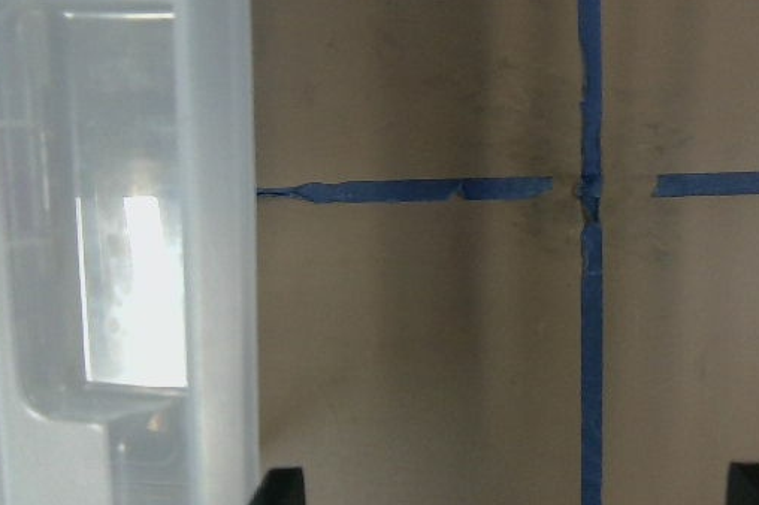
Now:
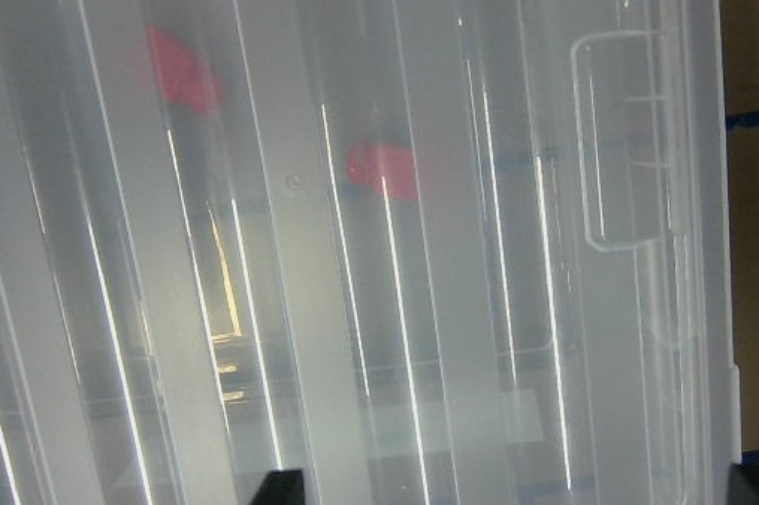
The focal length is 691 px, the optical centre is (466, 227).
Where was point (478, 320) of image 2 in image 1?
out of view
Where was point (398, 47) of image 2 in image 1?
out of view
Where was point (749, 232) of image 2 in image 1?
[459, 349]
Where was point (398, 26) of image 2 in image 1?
out of view
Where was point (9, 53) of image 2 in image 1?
out of view
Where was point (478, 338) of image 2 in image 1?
out of view
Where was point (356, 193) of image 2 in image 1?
out of view
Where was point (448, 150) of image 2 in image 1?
out of view
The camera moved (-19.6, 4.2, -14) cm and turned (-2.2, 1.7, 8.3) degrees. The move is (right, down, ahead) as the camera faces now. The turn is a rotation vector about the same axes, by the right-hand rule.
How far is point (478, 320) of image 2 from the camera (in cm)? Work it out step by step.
Match in image 1: out of view, so can't triangulate
Depth ~ 34.6 cm
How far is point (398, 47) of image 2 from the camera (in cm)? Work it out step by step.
Match in image 1: out of view, so can't triangulate
Depth ~ 33.0 cm
